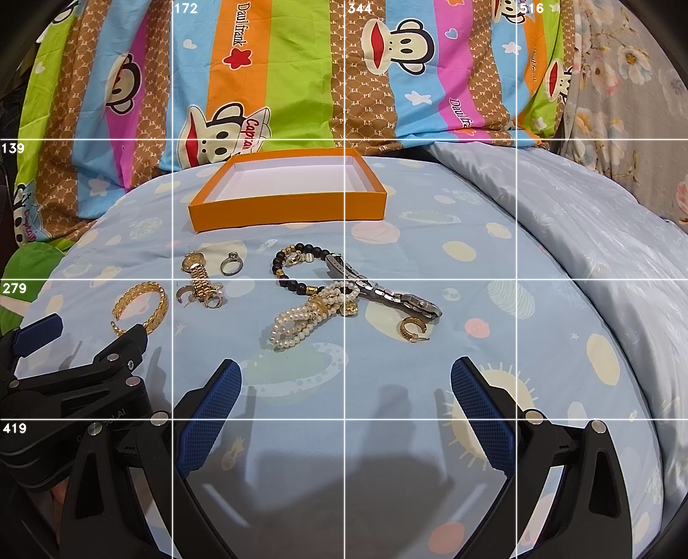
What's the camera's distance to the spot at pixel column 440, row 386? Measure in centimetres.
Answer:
14.1 centimetres
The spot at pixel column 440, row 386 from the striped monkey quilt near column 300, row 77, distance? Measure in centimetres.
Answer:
62.5 centimetres
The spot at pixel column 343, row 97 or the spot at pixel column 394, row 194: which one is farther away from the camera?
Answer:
the spot at pixel column 343, row 97
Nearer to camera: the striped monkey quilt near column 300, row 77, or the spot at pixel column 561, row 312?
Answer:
the spot at pixel column 561, row 312
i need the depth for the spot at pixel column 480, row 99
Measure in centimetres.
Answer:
52.4 centimetres
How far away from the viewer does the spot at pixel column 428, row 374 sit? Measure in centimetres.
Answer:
14.7 centimetres
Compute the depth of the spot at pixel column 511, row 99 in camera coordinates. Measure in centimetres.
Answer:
52.5 centimetres
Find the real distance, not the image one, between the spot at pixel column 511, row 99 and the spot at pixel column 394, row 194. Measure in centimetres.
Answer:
64.7 centimetres
